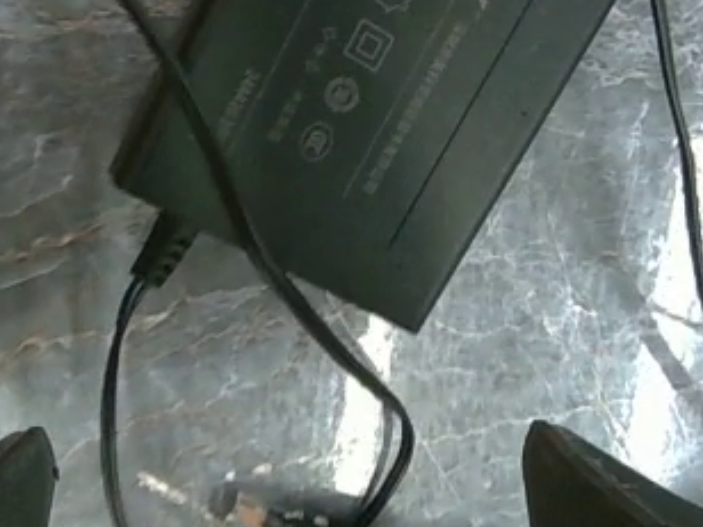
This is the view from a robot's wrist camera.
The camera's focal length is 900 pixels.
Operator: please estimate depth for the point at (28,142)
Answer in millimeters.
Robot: By my estimate, the point at (28,142) is 166 mm from the camera.
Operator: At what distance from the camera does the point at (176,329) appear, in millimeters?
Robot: The photo places the point at (176,329) at a depth of 182 mm.
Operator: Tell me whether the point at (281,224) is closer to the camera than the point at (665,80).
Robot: yes
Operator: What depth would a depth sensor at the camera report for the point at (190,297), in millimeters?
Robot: The distance between the camera and the point at (190,297) comes out to 181 mm.
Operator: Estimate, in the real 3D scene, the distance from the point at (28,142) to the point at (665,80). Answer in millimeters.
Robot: The point at (28,142) and the point at (665,80) sit about 125 mm from each other.
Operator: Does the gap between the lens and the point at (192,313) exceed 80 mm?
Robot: yes
